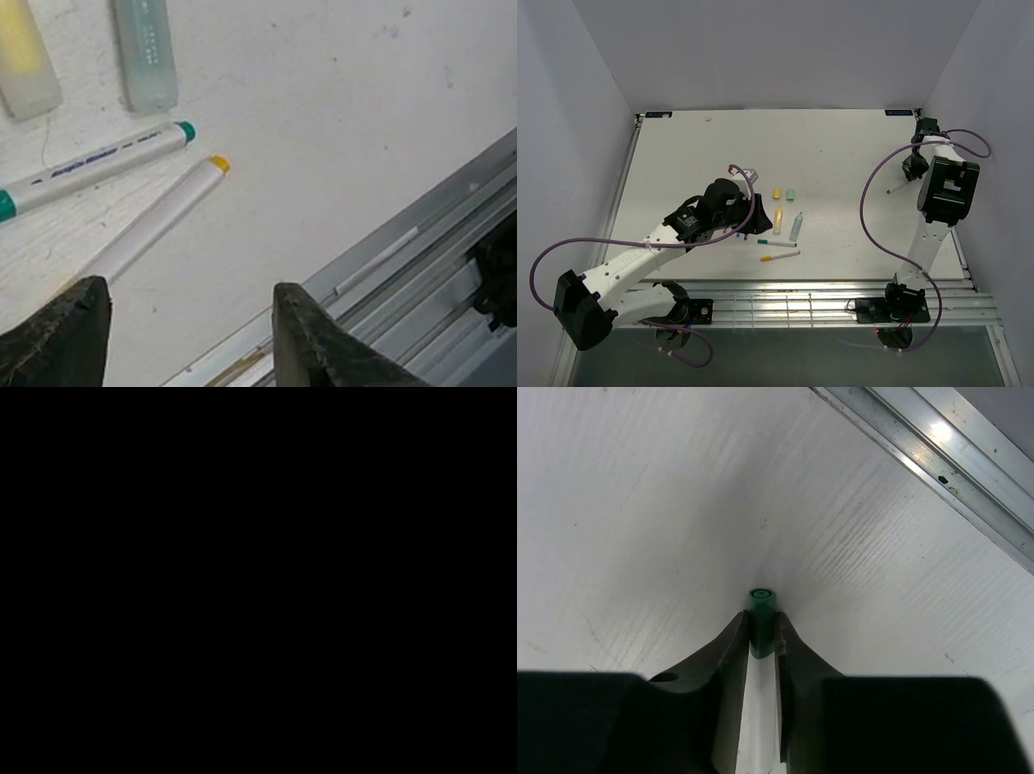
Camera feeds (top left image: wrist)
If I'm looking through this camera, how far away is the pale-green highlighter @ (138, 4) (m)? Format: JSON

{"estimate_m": 0.289}

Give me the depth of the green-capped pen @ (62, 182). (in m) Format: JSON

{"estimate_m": 0.277}

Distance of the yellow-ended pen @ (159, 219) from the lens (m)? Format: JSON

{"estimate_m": 0.307}

